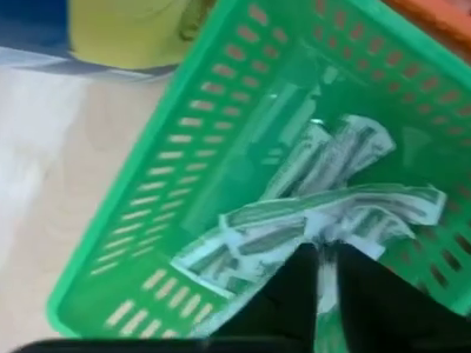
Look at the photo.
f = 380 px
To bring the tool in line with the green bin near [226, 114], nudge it left.
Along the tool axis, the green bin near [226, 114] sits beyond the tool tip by 5.5 centimetres.
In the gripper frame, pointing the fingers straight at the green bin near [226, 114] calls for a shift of 3.5 centimetres to the left and 3.2 centimetres up.
